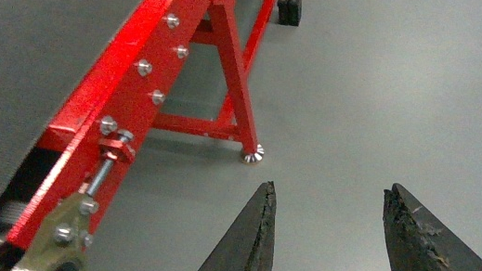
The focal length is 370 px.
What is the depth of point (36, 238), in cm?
29.1
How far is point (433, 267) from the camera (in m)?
0.070
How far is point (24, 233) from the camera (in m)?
0.286
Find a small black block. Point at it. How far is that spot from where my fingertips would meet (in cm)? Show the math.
Where the fingertips would meet: at (324, 180), depth ≈ 10.1 cm
Small black block: at (293, 6), depth ≈ 163.0 cm
Forward = object depth − fingertip depth = 163.0 − 10.1 = 152.9 cm
Right of the fingertips ≈ -0.4 cm
Down from the fingertips ≈ -41.9 cm
Distance = √(forward² + right² + down²) = √(152.9² + (-0.4)² + (-41.9)²) = 158.5 cm
